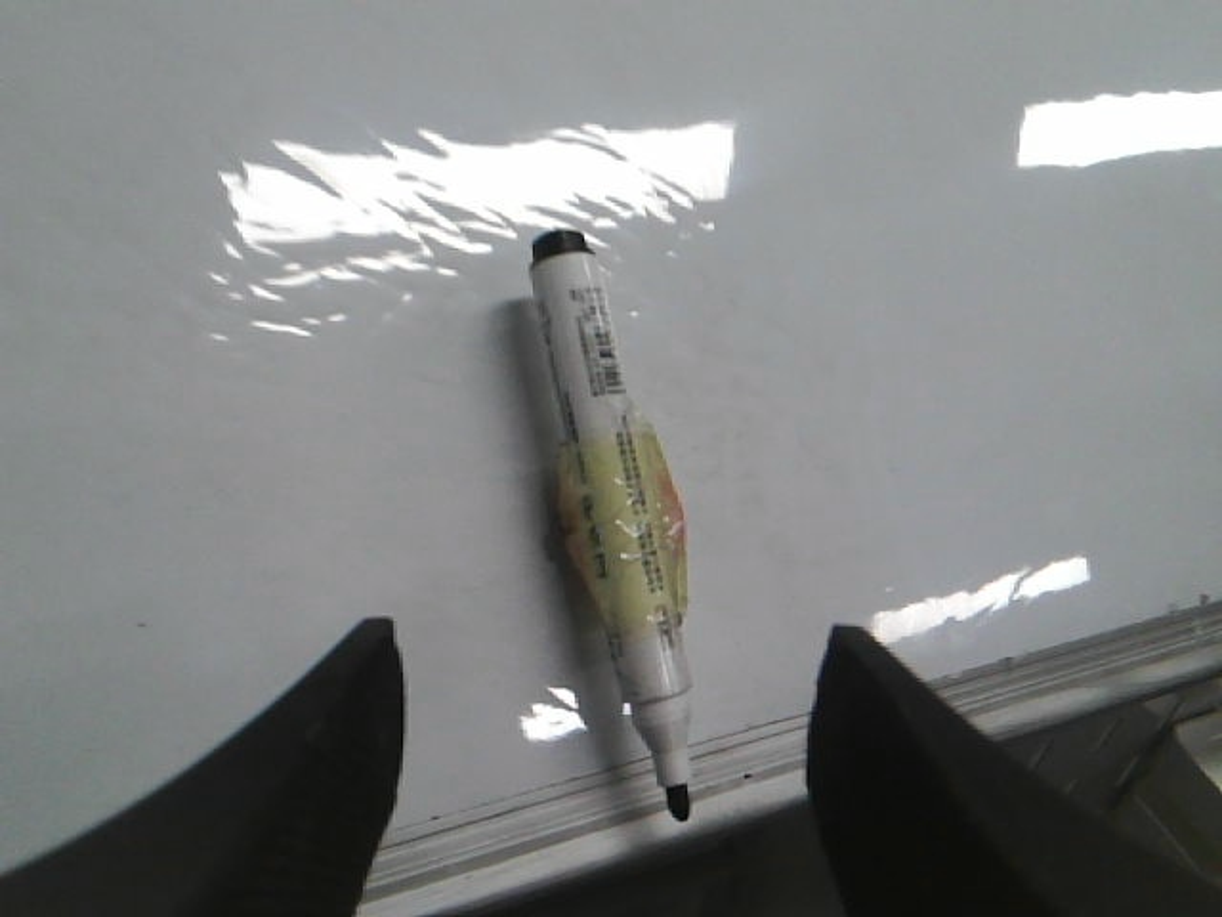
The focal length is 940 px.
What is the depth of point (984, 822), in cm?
7.4
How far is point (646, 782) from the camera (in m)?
0.208
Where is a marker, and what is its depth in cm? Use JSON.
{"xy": [611, 516], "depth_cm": 20.3}
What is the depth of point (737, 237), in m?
0.241
